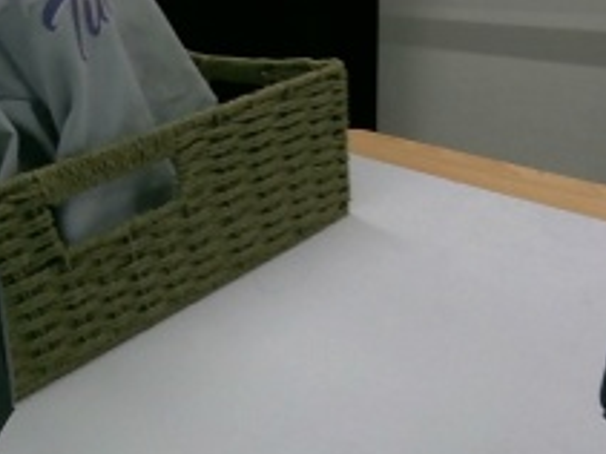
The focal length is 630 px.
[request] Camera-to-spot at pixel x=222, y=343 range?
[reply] Approx. 14.2 inches.
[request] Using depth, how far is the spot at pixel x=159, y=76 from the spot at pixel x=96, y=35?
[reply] Approx. 2.8 inches.
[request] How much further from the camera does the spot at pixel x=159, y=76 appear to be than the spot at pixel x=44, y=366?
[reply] Approx. 2.4 inches.
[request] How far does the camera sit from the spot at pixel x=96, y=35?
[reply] Approx. 12.8 inches.
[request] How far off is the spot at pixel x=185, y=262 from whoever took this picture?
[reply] Approx. 15.2 inches.
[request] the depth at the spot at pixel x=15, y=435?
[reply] Approx. 12.0 inches.
